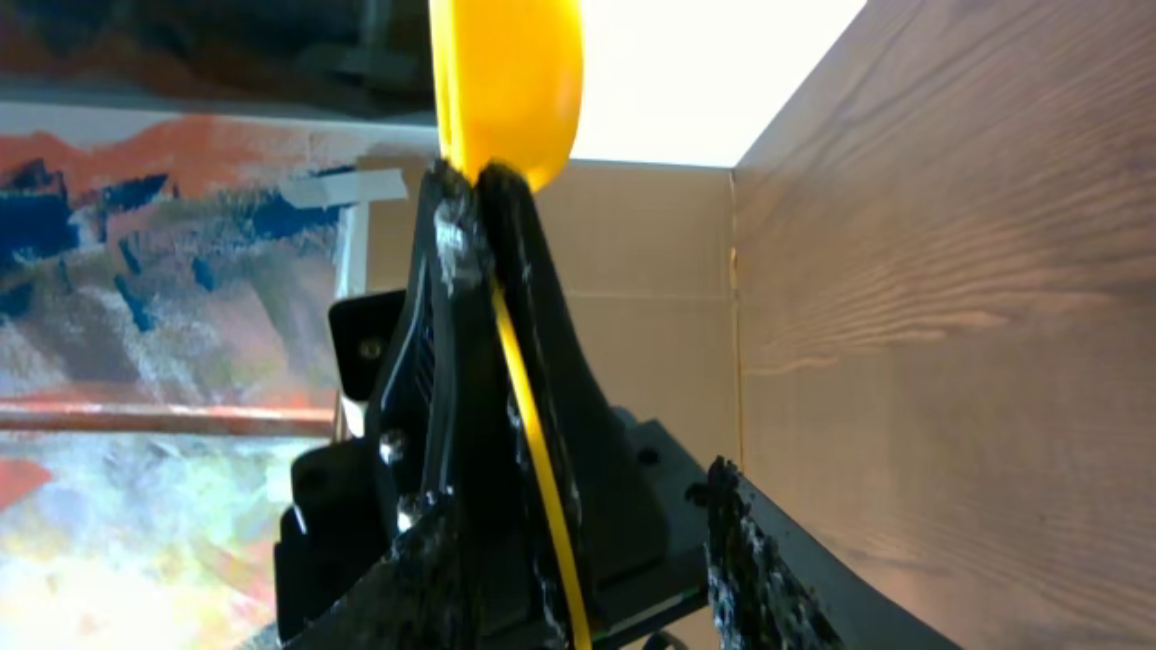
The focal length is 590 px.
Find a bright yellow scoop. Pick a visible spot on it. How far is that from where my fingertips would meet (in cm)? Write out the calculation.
Where the fingertips would meet: at (571, 536), depth ≈ 9.5 cm
Bright yellow scoop: at (508, 42), depth ≈ 10.6 cm
Forward = object depth − fingertip depth = 10.6 − 9.5 = 1.1 cm
Right of the fingertips ≈ -1.1 cm
Down from the fingertips ≈ -8.5 cm
Straight-line distance = √(forward² + right² + down²) = √(1.1² + (-1.1)² + (-8.5)²) = 8.6 cm
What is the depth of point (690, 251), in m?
0.923
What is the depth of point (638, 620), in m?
0.119
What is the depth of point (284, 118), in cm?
90.2
